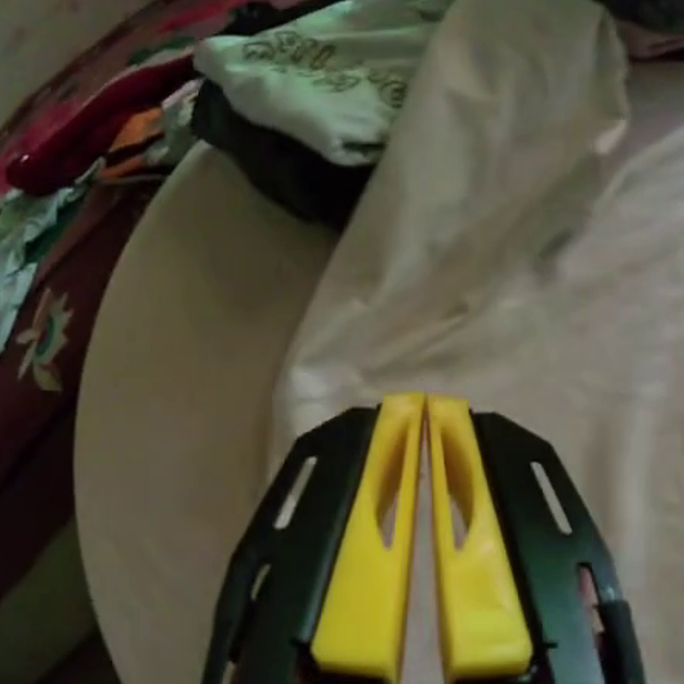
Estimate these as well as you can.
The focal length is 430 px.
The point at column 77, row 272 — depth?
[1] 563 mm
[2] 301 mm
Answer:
[1] 563 mm
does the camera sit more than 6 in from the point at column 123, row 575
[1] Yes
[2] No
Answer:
[1] Yes
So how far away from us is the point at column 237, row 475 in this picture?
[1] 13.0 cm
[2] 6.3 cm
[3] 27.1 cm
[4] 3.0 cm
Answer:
[3] 27.1 cm
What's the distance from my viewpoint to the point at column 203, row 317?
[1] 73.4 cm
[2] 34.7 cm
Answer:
[2] 34.7 cm
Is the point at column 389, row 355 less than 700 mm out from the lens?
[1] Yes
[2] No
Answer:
[1] Yes
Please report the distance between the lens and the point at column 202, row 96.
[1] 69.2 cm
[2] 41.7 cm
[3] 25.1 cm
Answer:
[2] 41.7 cm
